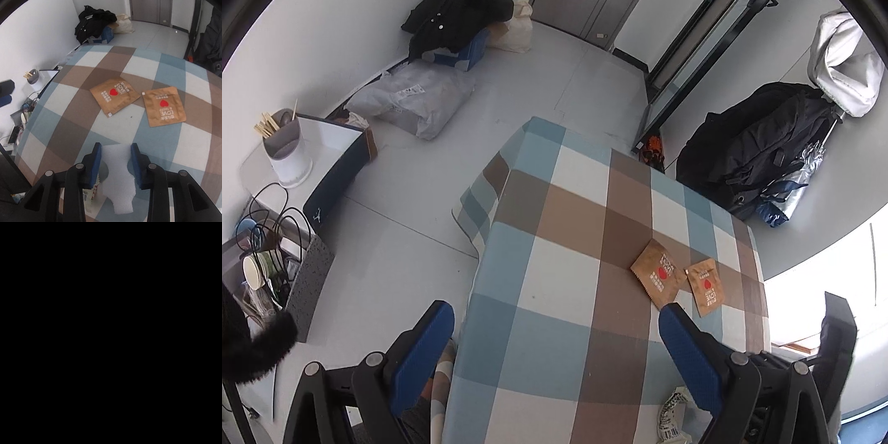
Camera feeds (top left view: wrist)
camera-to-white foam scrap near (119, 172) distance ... 102 millimeters
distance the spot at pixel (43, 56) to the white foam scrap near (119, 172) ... 1088 millimeters
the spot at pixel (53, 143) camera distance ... 154 millimeters
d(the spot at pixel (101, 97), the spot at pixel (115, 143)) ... 76 millimeters
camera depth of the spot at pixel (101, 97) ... 171 millimeters
